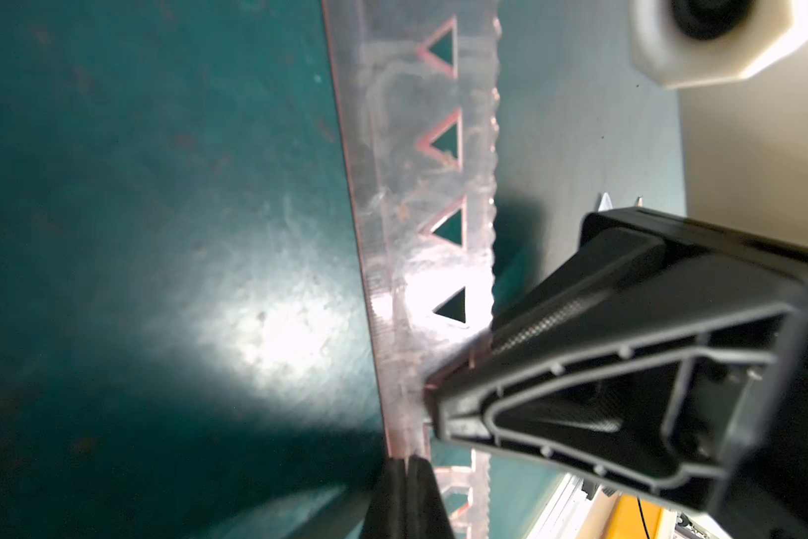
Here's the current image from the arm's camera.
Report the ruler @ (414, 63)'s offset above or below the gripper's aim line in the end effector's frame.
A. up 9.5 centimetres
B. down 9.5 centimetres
A. up 9.5 centimetres
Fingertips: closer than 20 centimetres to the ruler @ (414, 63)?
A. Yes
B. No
A. Yes
